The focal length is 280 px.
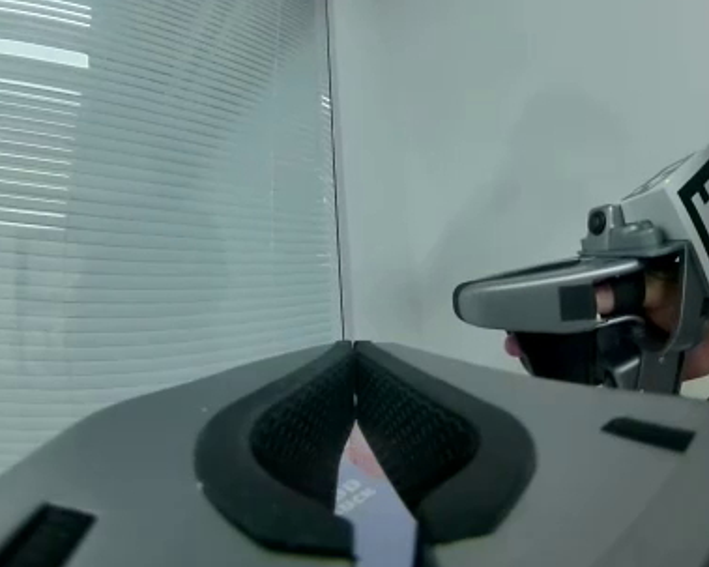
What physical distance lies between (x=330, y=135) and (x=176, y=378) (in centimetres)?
63.4

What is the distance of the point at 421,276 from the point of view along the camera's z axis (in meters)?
0.849

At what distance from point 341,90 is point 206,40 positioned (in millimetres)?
379

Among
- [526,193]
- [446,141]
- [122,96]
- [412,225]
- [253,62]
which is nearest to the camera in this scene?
[122,96]

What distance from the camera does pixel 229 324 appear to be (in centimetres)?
51.4

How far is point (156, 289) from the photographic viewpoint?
0.422 m

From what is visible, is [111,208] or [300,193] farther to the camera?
[300,193]

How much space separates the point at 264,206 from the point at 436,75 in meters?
0.674

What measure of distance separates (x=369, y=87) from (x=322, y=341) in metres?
0.749

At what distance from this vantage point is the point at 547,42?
46.9 cm

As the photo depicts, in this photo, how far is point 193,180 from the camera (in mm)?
449

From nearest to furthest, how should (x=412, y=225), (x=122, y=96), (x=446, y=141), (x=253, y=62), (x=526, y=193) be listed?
(x=122, y=96)
(x=253, y=62)
(x=526, y=193)
(x=446, y=141)
(x=412, y=225)

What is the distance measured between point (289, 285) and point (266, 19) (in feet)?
2.251

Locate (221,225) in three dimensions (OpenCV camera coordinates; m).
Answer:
(-0.250, -0.100, 0.493)

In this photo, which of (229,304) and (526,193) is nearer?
(229,304)

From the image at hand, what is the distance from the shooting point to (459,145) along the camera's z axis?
2.335 ft

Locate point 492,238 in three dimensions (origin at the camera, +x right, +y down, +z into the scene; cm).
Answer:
(36.6, -10.5, 70.1)

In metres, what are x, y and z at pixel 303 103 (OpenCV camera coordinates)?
(-0.128, -0.440, 0.597)

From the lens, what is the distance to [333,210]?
0.664 metres

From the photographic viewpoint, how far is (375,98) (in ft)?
2.444

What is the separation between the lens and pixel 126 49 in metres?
0.314

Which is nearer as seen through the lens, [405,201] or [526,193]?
[526,193]

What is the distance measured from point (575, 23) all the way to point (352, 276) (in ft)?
2.854
